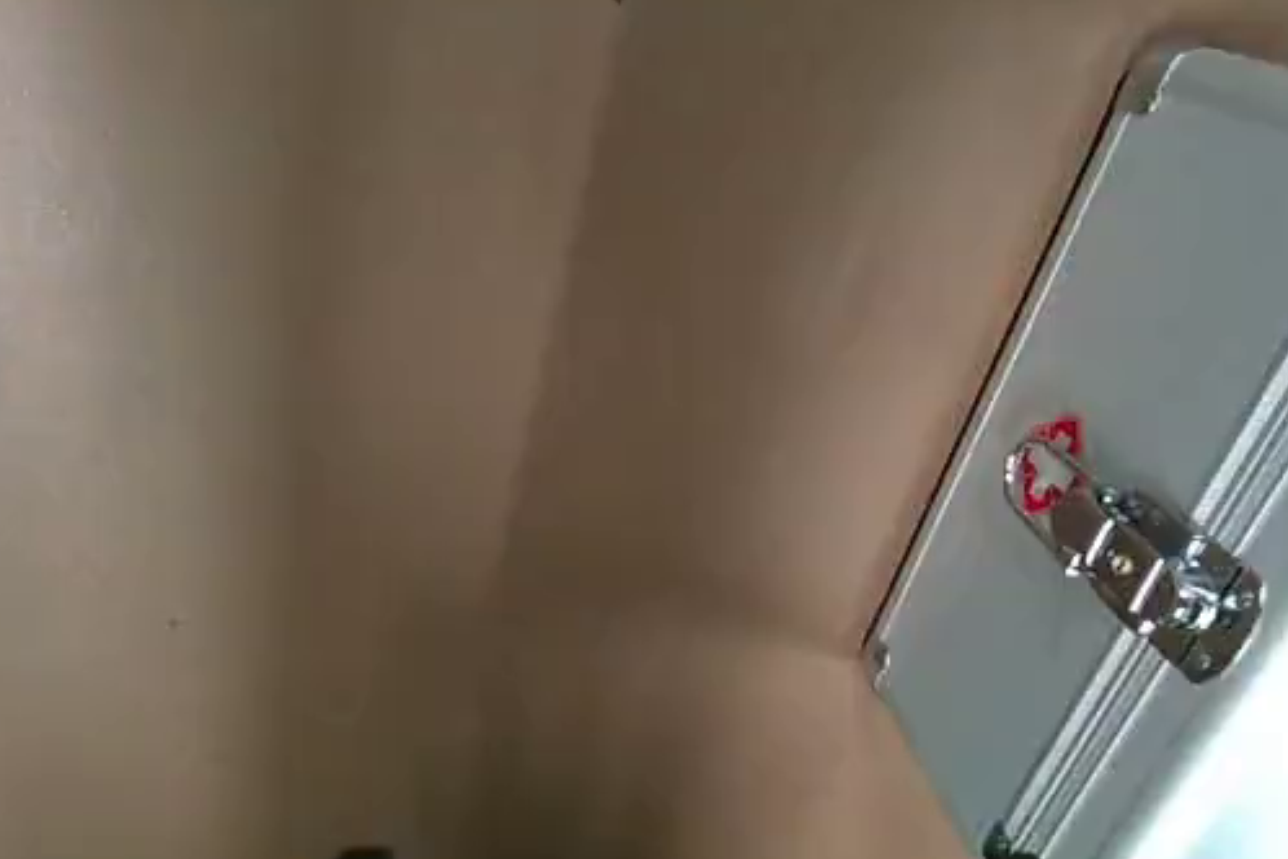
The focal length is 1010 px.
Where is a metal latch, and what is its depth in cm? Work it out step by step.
Pixel: (1139, 549)
Opposite edges: (1095, 589), (1167, 505)
Span in pixels = sqrt((1167 - 1095)^2 + (589 - 505)^2) = 111 px
Actual span ≈ 3.0 cm
Depth = focal length * actual span / span in pixels = 1010 * 3.0 / 111 = 27.3 cm
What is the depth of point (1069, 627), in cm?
30.1
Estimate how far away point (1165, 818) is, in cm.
26.7
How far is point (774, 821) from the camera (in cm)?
45.8
